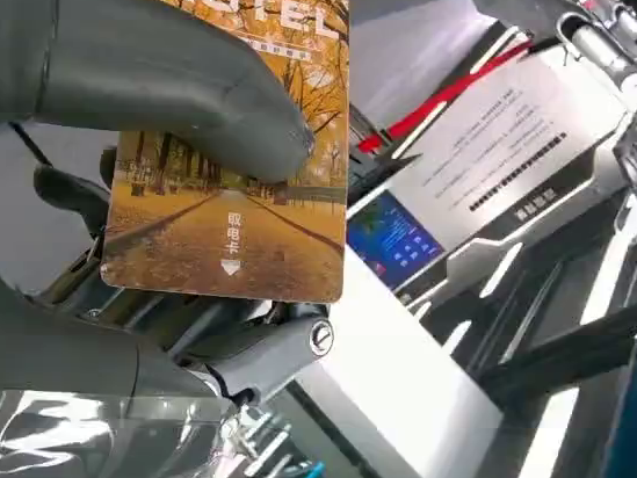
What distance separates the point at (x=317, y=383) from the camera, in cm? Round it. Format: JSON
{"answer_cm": 335}
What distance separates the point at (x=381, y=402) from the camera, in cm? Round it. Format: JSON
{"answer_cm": 325}
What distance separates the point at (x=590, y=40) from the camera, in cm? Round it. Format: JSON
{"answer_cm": 170}
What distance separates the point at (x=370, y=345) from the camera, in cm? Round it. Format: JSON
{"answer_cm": 345}
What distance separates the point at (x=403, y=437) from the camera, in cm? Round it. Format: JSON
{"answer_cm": 317}
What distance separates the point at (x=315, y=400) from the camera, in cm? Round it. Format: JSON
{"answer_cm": 345}
